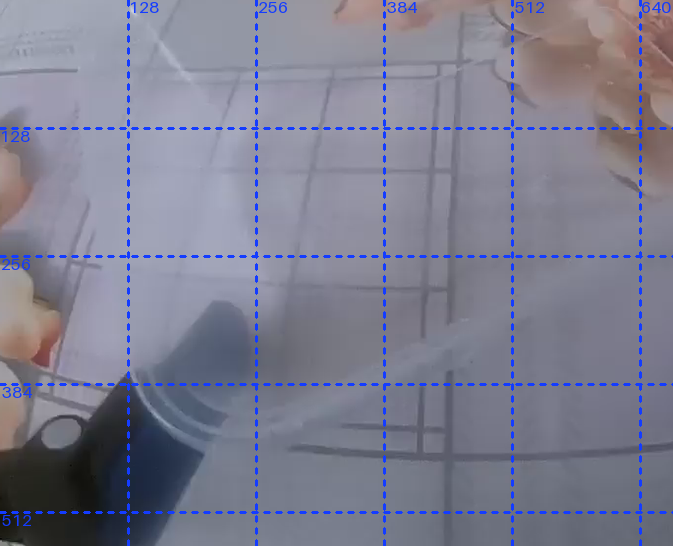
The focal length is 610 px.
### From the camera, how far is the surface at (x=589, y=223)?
around 122mm

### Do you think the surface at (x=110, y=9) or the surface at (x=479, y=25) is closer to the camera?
the surface at (x=479, y=25)

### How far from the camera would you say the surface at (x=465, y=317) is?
around 120mm

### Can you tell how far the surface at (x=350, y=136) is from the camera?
around 146mm

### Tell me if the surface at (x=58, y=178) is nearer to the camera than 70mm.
no

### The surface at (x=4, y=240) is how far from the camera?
around 155mm

